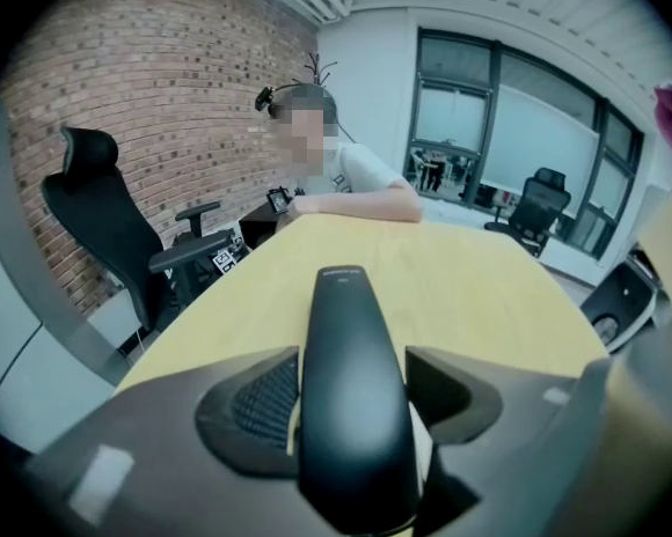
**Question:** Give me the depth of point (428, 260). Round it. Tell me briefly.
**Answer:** In camera coordinates, point (428, 260) has a depth of 28 centimeters.

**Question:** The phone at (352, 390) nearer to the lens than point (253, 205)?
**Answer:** Yes

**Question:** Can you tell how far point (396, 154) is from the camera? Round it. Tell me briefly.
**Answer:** The z-distance from the camera to point (396, 154) is 174 centimeters.

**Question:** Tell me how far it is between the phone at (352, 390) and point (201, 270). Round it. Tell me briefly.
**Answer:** As the crow flies, the phone at (352, 390) to point (201, 270) is 76 centimeters.

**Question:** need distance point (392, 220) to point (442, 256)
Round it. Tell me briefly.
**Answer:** From point (392, 220) to point (442, 256) it is 19 centimeters.

